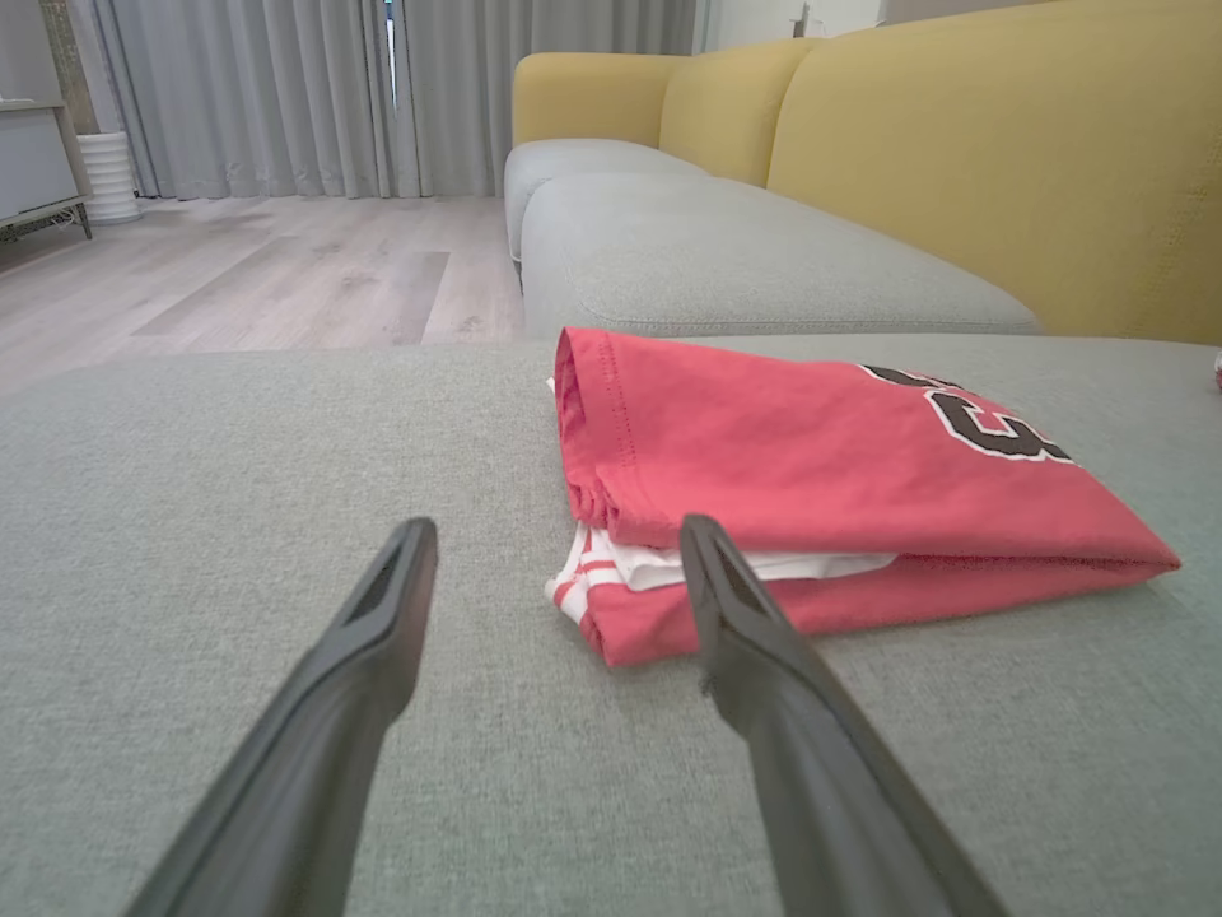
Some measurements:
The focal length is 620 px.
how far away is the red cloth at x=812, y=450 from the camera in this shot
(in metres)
About 0.237 metres.
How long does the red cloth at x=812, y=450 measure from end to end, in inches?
That's around 8.7 inches.
